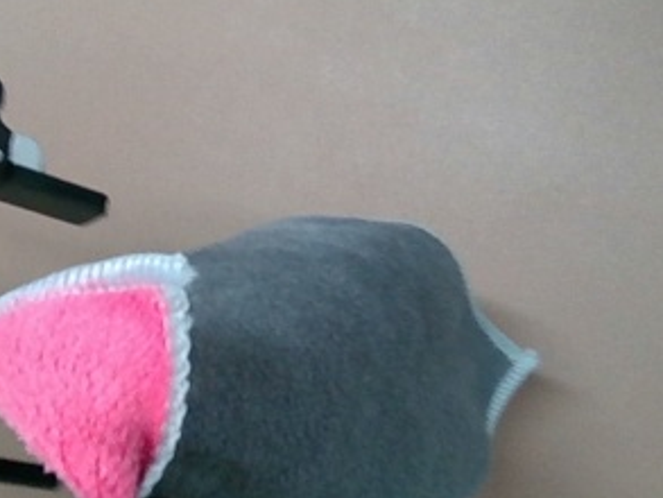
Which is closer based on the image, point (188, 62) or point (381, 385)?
point (381, 385)

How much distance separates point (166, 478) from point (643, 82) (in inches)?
14.84

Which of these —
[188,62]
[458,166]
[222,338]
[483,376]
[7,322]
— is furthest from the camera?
[188,62]

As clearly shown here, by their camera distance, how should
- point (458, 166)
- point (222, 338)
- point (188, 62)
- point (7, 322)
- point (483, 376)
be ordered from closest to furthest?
point (7, 322)
point (222, 338)
point (483, 376)
point (458, 166)
point (188, 62)

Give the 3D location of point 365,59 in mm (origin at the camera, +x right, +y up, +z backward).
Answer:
(17, 106, -496)

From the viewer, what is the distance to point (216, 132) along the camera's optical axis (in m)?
0.516

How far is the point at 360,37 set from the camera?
1.630 feet

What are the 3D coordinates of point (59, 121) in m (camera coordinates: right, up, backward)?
(-0.174, 0.082, -0.543)

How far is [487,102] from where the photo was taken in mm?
479

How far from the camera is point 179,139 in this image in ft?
1.710

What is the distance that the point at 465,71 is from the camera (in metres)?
0.482

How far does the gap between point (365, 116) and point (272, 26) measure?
7.8 cm

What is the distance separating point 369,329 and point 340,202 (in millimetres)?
280

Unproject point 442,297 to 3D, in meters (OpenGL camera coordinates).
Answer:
(0.032, -0.015, -0.275)

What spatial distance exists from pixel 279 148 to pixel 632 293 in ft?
0.652

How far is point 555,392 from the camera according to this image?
0.466m

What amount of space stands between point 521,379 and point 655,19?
0.191 m

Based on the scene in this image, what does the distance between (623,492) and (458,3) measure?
263 millimetres

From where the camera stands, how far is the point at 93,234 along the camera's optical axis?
53.3cm

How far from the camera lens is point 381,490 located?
0.208 m

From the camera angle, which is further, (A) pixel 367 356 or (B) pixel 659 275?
(B) pixel 659 275

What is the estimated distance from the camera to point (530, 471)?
18.40 inches

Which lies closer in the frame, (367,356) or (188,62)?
(367,356)
